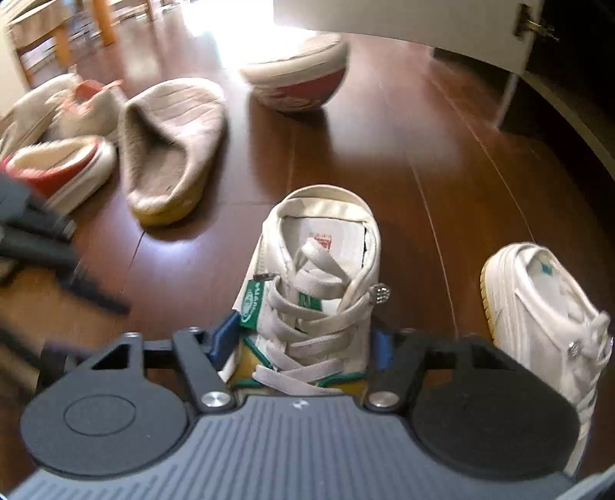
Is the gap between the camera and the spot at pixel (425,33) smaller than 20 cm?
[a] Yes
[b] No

[b]

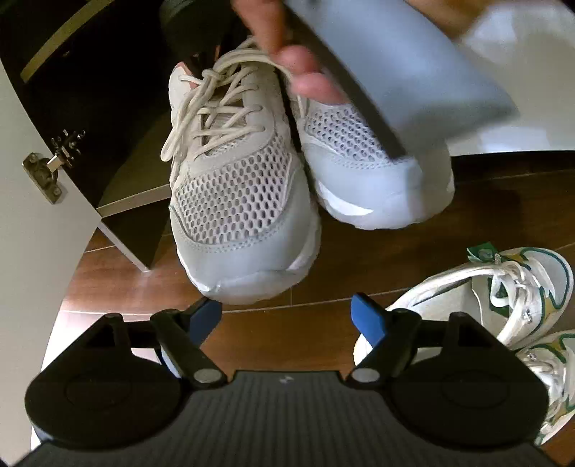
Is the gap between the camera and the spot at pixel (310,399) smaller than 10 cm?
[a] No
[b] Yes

[b]

